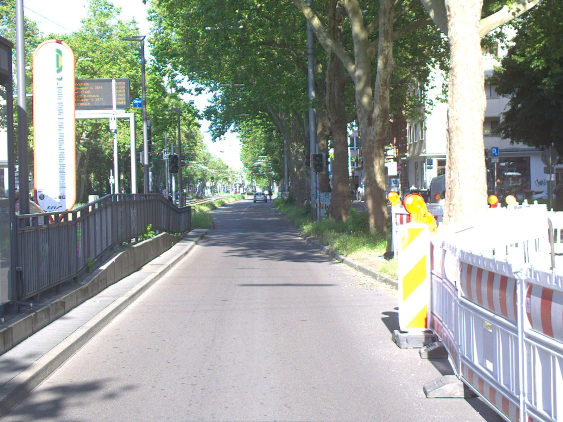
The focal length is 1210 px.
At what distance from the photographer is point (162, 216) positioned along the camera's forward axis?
27368mm

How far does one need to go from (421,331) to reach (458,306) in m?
2.03

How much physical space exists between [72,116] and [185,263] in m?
9.99

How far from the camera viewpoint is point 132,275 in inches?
795

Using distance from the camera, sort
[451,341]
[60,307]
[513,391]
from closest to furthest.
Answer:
[513,391]
[451,341]
[60,307]

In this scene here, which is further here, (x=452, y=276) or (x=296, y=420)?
(x=452, y=276)

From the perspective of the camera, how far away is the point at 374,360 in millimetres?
10900

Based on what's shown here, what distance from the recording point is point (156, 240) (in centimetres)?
2455

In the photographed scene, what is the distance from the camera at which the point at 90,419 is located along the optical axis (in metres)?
8.17

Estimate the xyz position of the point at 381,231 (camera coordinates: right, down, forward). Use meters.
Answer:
(2.52, 0.52, 30.43)

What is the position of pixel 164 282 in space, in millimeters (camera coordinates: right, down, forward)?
(-1965, 1184, 20160)

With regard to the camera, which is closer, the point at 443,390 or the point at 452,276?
the point at 443,390

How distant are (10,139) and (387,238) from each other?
56.1 ft

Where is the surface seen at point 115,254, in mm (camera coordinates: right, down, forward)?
(-2668, 692, 19318)

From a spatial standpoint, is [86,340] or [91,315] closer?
[86,340]

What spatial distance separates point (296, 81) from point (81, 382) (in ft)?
176

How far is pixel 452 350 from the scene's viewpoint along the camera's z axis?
1097 centimetres

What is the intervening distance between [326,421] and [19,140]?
5190mm

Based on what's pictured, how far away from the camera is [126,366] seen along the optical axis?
34.7 ft

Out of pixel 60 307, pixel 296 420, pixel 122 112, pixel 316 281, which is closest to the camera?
pixel 296 420

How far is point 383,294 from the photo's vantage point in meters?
18.0

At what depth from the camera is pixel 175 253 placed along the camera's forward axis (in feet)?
91.9

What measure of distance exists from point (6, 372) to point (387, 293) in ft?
31.0
